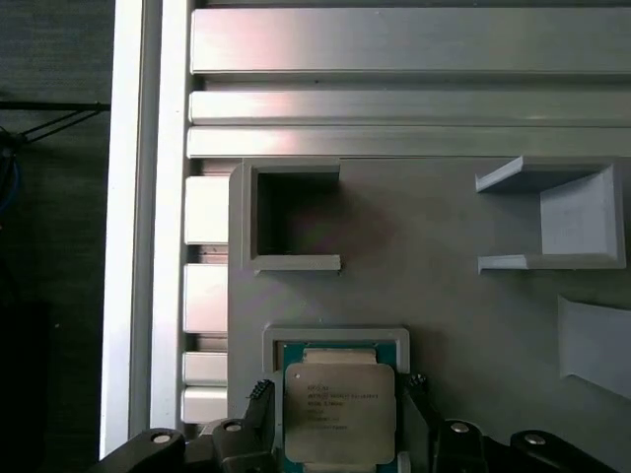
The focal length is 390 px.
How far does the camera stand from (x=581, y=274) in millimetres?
165

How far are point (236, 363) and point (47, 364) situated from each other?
1111 mm

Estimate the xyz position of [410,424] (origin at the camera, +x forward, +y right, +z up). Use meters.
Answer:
(0.141, 0.035, -0.066)

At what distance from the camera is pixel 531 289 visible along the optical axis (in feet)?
0.542

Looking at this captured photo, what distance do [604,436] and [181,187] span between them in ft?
0.694

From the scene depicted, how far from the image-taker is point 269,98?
0.594ft

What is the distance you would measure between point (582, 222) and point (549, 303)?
0.135 feet

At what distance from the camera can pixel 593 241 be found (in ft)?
0.444

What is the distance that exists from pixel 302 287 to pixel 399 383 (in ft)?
0.181

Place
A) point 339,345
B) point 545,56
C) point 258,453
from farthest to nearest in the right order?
point 545,56, point 339,345, point 258,453

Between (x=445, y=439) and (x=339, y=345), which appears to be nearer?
(x=445, y=439)

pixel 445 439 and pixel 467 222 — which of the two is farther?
pixel 467 222

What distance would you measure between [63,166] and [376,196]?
3.791ft

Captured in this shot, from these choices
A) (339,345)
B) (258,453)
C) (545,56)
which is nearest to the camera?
(258,453)

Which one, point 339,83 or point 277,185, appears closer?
point 277,185

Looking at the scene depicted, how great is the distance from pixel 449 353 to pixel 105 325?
6.01 inches

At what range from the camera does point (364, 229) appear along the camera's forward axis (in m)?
0.169

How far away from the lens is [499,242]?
0.167 meters

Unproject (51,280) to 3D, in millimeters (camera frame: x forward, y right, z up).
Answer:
(1037, -704, -103)

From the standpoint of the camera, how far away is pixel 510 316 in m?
0.165

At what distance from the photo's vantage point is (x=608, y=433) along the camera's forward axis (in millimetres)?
162

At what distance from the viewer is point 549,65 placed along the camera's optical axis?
17.6 centimetres

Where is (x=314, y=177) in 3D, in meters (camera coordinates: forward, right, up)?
(0.145, 0.000, 0.024)
